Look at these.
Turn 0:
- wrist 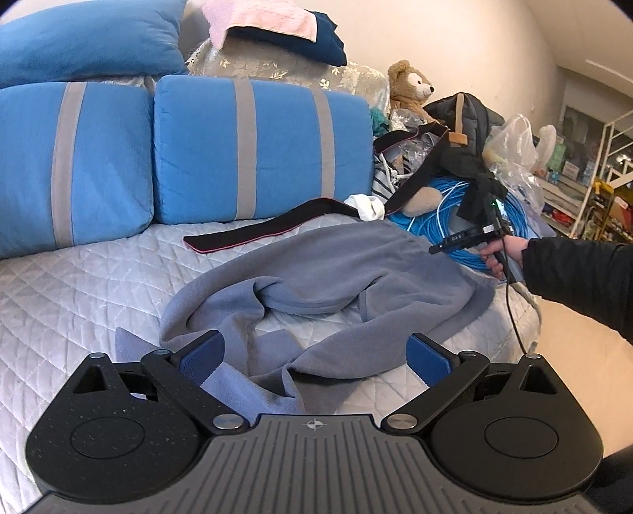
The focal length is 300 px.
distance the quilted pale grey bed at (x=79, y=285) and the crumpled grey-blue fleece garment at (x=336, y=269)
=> 0.430m.
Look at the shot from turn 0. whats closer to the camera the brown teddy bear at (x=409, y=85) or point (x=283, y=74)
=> Point (x=283, y=74).
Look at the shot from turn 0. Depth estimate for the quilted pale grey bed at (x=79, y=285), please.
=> 0.357m.
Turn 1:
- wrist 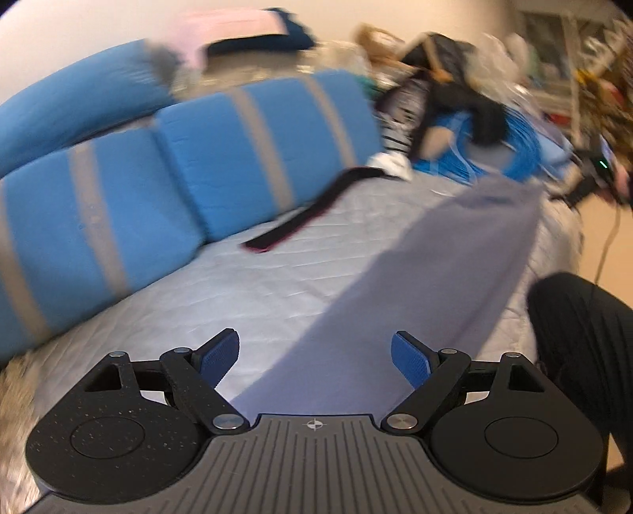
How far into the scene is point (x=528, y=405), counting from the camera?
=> 0.055m.
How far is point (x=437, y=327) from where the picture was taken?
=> 0.299m.
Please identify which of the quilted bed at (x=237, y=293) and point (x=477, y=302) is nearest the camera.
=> Point (x=477, y=302).
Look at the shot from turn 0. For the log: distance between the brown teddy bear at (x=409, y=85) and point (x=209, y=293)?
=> 1.082m.
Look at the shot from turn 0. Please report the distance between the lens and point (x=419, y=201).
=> 0.778m.
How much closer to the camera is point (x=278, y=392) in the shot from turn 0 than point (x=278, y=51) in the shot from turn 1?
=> 0.411m.
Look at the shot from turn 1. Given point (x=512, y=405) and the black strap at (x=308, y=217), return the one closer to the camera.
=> Point (x=512, y=405).
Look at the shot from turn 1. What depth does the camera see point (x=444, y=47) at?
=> 0.915m.
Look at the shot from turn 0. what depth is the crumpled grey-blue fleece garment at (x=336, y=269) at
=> 0.487m.
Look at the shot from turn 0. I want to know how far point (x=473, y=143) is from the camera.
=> 1.029m.
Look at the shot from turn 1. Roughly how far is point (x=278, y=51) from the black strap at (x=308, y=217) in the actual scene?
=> 0.508m.
